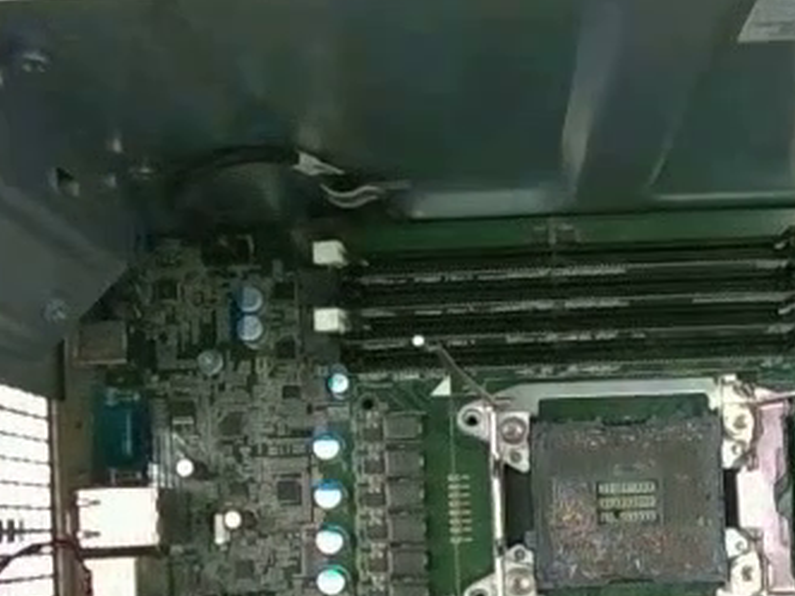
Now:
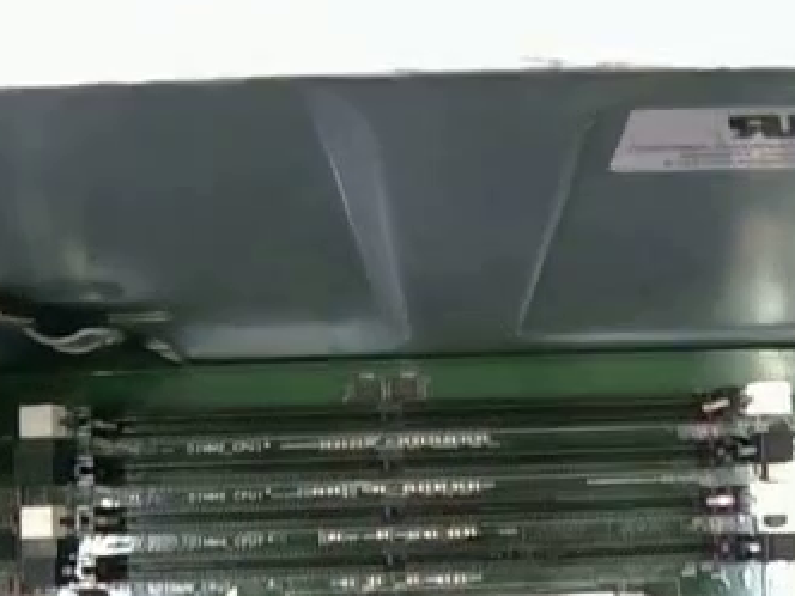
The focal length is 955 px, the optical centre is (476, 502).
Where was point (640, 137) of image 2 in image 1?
[758, 17]
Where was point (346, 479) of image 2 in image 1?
[525, 300]
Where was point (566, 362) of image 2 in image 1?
[678, 216]
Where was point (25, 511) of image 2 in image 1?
[319, 313]
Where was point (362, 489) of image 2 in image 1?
[537, 306]
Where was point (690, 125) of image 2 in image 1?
[787, 8]
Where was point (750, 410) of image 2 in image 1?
out of view
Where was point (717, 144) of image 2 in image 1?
out of view
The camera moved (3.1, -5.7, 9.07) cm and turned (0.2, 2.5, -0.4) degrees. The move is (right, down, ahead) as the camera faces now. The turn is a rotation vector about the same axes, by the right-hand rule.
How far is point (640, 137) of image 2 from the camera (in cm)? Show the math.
Match in image 1: (758, 17)
Lens distortion: small
Without the rotation = (758, 17) rotated by (-0.2, -2.5, 0.4) degrees = (716, 29)
Parallax in y = 29 − 137 = -108 px
Pixels from centre = 29 − 502 = -473 px
Depth = (focal length × move down − pixels from centre × move ahead) / parallax = (955 × (-5.7) − (-473) × 9.07) / (-108) = (-5443.5 − (-4290.11)) / (-108) = -1153.39 / (-108) = 10.7 cm
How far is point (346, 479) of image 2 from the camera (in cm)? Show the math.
Match in image 1: (525, 300)
Lens distortion: small
Without the rotation = (525, 300) rotated by (-0.2, -2.5, 0.4) degrees = (485, 304)
Parallax in y = 304 − 479 = -175 px
Pixels from centre = 304 − 502 = -198 px
Depth = (focal length × move down − pixels from centre × move ahead) / parallax = (955 × (-5.7) − (-198) × 9.07) / (-175) = (-5443.5 − (-1795.86)) / (-175) = -3647.64 / (-175) = 20.8 cm
